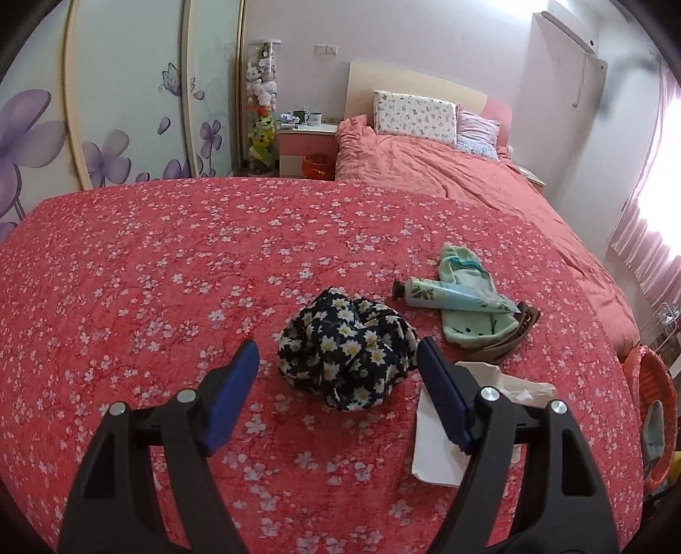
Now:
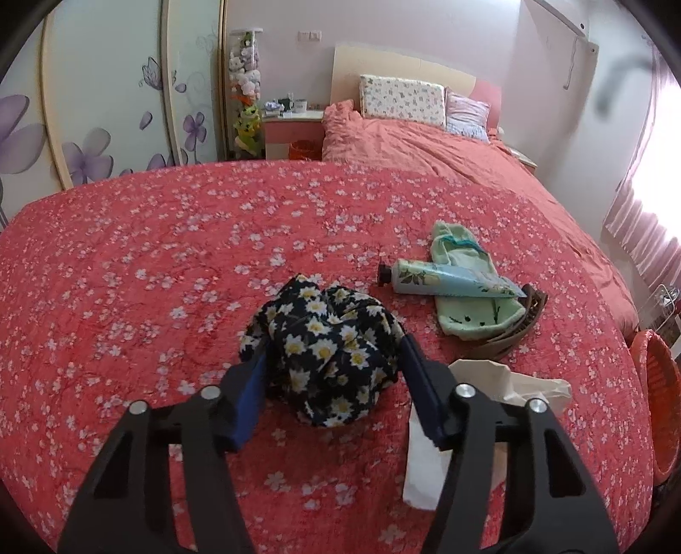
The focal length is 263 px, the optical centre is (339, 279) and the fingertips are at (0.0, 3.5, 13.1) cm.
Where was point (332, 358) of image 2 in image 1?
[356, 355]
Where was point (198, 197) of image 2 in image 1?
[228, 210]
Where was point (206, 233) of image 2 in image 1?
[239, 245]
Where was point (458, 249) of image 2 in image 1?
[463, 269]
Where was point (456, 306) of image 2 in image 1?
[459, 319]
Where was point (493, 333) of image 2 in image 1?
[489, 342]
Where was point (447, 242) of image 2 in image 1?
[453, 263]
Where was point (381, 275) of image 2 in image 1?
[395, 290]
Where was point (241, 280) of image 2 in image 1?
[274, 289]
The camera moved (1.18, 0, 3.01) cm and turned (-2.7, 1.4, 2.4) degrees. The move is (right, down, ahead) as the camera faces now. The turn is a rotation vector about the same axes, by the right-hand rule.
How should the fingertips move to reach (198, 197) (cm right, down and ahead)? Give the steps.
Same point in image 1: (228, 210)
Lens distortion: too large to triangulate
Depth by eye ≈ 25.0 cm
Right of the camera ≈ -15.5 cm
Down from the camera ≈ -9.0 cm
From the fingertips = (right, down, depth) - fingertips = (-15.5, -9.0, 25.0) - (0.0, 3.5, 13.1) = (-15.5, -12.5, 11.9) cm
Would the fingertips close on that exact spot? no
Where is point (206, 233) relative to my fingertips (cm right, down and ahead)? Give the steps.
Same point in image 1: (239, 245)
Lens distortion: too large to triangulate
Depth by eye ≈ 20.9 cm
Right of the camera ≈ -11.7 cm
Down from the camera ≈ -4.0 cm
From the fingertips = (right, down, depth) - fingertips = (-11.7, -4.0, 20.9) - (0.0, 3.5, 13.1) = (-11.7, -7.5, 7.8) cm
Would the fingertips close on that exact spot? no
